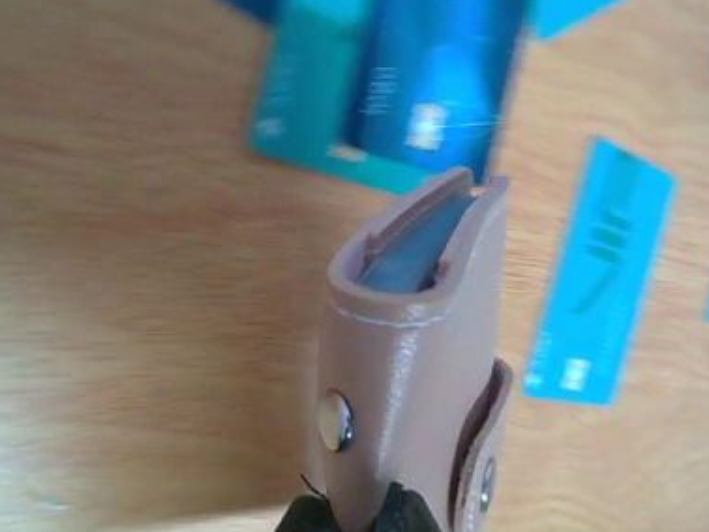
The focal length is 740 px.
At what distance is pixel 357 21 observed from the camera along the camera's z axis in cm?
16.8

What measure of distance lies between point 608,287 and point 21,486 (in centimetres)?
19.0

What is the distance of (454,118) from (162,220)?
0.083 meters

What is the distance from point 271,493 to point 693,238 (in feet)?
0.623

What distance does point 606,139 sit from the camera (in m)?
0.233

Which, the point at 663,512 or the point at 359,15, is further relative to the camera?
the point at 663,512

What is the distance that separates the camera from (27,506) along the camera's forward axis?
14.4 centimetres

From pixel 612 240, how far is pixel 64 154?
179 mm

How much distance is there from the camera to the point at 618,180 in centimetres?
24.1

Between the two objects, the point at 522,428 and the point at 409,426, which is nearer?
the point at 409,426

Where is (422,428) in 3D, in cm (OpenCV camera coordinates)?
(0.9, 2.1, 9.3)

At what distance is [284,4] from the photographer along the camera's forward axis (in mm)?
156

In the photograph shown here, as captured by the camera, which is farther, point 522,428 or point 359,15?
point 522,428

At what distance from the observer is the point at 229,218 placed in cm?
15.9

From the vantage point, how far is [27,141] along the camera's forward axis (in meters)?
0.131

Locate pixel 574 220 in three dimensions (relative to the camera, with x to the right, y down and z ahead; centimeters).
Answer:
(6.9, -1.4, 23.1)

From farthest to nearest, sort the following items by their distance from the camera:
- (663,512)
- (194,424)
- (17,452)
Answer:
(663,512) > (194,424) > (17,452)

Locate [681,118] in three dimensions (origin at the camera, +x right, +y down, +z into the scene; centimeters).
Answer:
(11.5, -5.2, 25.7)

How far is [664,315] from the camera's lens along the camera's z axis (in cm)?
27.6

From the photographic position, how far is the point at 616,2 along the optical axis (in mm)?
223

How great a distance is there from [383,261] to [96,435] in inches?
3.52

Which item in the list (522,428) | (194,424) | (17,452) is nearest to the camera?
(17,452)

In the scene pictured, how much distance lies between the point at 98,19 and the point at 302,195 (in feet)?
0.188
